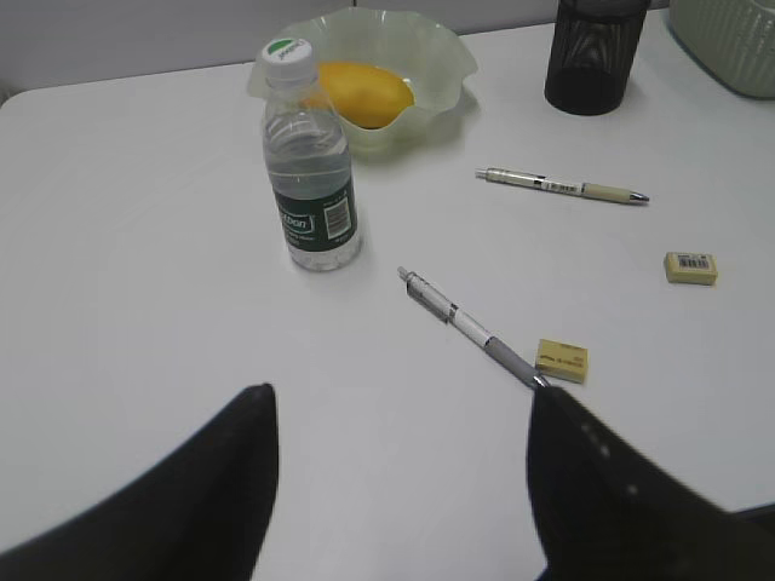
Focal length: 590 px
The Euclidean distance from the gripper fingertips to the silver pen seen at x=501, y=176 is 43.7 cm.
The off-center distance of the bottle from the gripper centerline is 5.7 cm to the left.
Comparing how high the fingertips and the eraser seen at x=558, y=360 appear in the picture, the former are lower.
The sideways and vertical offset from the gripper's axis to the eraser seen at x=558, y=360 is 10.9 cm to the right and 12.4 cm down.
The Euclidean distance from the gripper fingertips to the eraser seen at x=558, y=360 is 29.9 cm.
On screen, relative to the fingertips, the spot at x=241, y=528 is lower.
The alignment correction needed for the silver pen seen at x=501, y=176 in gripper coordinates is 9.6 cm to the right and 3.9 cm down.
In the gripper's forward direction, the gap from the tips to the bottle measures 28.5 cm.
